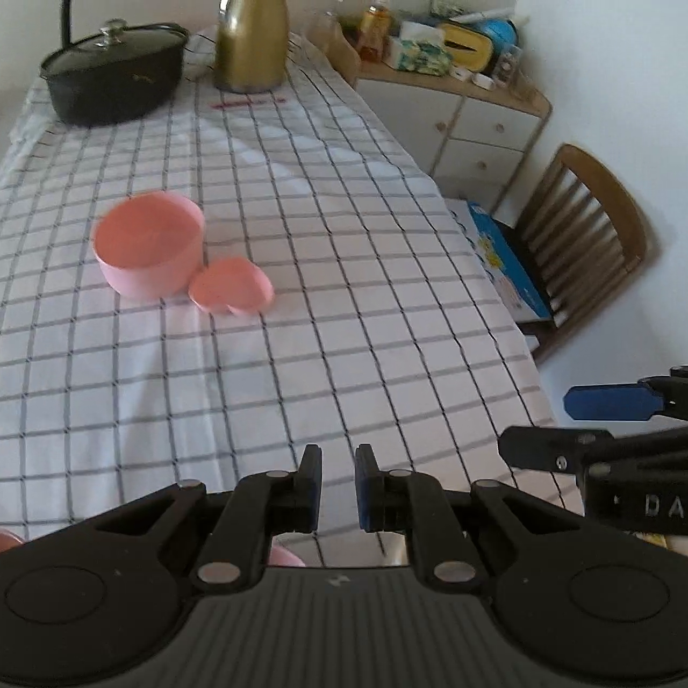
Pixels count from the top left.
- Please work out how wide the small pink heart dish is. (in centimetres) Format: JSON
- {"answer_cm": 7.9}
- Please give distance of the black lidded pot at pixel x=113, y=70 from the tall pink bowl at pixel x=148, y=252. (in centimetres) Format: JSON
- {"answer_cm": 34.6}
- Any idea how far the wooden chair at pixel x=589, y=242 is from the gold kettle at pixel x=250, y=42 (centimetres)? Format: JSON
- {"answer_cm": 89.4}
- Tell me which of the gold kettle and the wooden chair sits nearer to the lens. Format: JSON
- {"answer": "gold kettle"}
